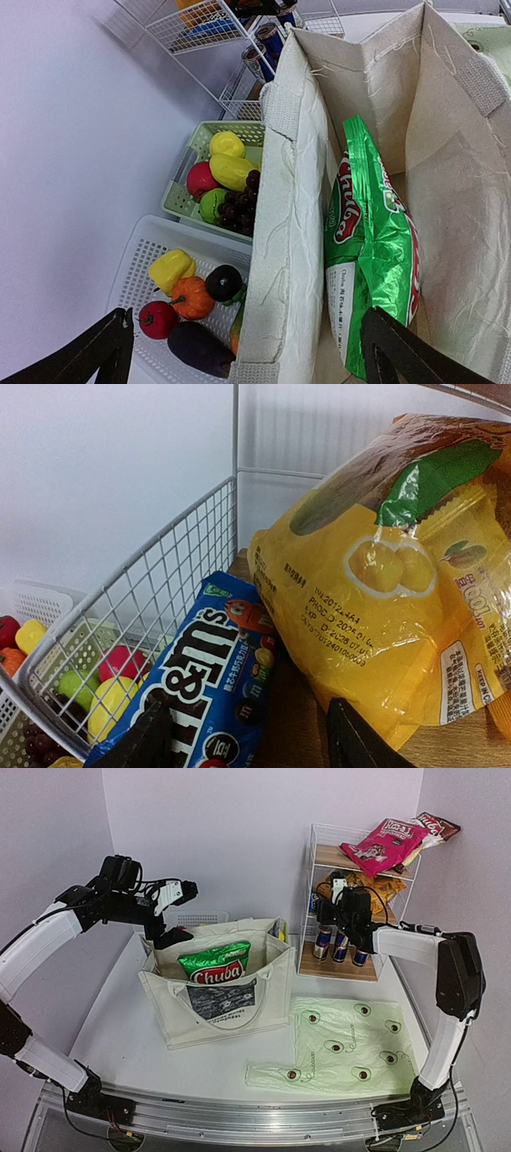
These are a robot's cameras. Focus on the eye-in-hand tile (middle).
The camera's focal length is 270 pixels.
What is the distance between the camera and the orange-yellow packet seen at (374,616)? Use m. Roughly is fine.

approx. 0.09 metres

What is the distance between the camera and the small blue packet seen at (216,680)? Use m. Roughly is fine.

approx. 0.09 metres

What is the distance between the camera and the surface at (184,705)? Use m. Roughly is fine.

approx. 0.08 metres

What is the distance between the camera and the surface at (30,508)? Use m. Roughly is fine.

approx. 0.34 metres

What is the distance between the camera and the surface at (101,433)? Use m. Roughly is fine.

approx. 0.27 metres

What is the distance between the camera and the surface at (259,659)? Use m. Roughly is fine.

approx. 0.11 metres

